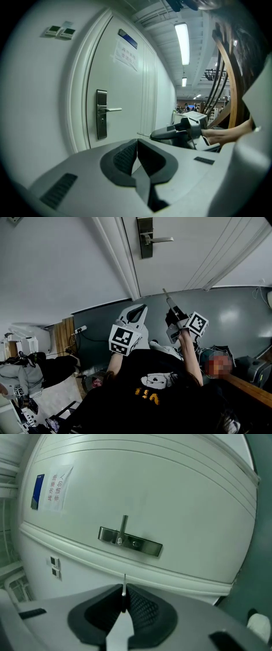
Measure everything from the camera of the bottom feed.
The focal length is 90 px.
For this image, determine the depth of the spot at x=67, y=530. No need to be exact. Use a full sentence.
The estimated depth of the spot at x=67, y=530 from the camera is 431 millimetres.
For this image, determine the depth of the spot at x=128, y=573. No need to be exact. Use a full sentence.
The estimated depth of the spot at x=128, y=573 from the camera is 464 millimetres.
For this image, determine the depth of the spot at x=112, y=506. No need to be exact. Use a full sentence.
The estimated depth of the spot at x=112, y=506 from the camera is 398 millimetres.
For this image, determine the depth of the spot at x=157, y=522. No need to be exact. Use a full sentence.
The estimated depth of the spot at x=157, y=522 from the camera is 412 millimetres.
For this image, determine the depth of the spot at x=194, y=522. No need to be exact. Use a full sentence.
The estimated depth of the spot at x=194, y=522 from the camera is 406 millimetres.
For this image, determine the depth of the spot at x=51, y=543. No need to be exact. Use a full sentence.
The estimated depth of the spot at x=51, y=543 from the camera is 438 millimetres.
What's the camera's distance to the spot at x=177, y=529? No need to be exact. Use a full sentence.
The range from the camera to the spot at x=177, y=529 is 417 millimetres.
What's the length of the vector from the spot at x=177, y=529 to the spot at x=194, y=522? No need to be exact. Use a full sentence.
A string stretched from the spot at x=177, y=529 to the spot at x=194, y=522 would measure 100 millimetres.
